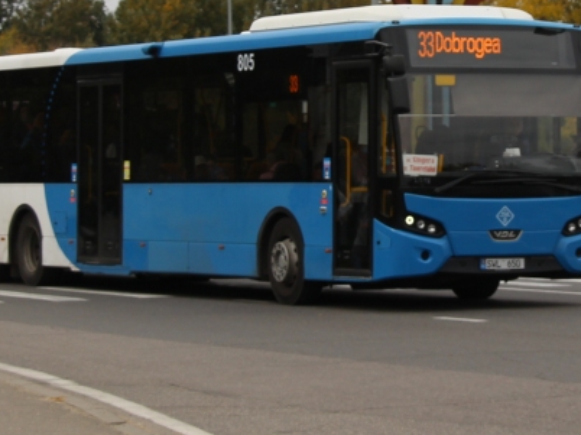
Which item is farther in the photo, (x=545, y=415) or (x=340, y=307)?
(x=340, y=307)

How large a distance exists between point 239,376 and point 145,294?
32.2 ft

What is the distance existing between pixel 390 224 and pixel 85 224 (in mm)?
6235

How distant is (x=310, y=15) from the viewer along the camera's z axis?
20.1 meters

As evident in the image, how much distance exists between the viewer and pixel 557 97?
19205 mm

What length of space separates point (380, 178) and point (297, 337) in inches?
114

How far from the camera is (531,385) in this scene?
40.8ft

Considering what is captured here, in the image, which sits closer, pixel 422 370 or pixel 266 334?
pixel 422 370

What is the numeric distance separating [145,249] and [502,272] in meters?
5.43

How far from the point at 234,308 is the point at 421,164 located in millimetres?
3051

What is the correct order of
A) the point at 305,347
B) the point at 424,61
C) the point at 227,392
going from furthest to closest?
the point at 424,61 → the point at 305,347 → the point at 227,392

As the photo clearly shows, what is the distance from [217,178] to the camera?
21.2m

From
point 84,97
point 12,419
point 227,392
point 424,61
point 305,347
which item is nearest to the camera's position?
point 12,419

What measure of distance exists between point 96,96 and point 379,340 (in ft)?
28.2

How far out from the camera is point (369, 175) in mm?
18834

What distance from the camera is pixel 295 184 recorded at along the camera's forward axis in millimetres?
19828

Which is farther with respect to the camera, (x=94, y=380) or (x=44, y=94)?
(x=44, y=94)

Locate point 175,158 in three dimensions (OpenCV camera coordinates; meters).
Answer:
(-1.44, -0.74, 22.00)

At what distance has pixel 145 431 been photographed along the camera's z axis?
1031 cm

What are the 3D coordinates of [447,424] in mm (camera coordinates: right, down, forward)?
(942, 1241, 10628)

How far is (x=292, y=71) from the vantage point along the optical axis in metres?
20.0

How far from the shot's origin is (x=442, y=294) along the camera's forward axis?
22662 mm

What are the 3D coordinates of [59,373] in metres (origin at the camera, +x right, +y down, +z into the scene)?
(-1.83, 1.24, 13.97)
